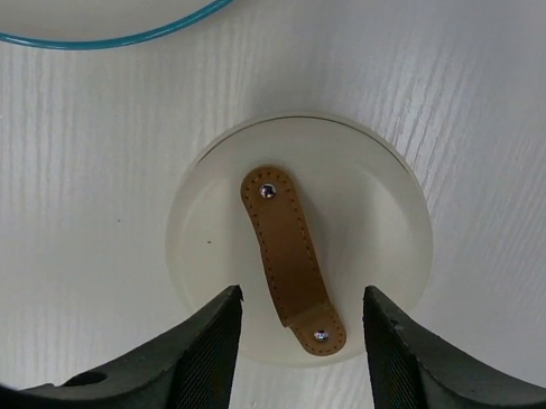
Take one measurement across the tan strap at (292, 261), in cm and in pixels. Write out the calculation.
Actual size ~ 1.9 cm
Edges: (264, 271), (315, 254)
Size in the image = sqrt((315 - 264)**2 + (271 - 254)**2) = 54 px
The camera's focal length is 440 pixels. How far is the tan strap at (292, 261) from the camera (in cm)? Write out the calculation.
Depth = focal length * actual size / size in the image = 440 * 1.9 / 54 = 15.5 cm
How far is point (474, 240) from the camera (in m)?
0.191
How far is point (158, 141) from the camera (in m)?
0.173
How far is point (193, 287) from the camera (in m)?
0.173
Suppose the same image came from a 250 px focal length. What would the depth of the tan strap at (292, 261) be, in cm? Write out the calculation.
Depth = focal length * actual size / size in the image = 250 * 1.9 / 54 = 8.8 cm
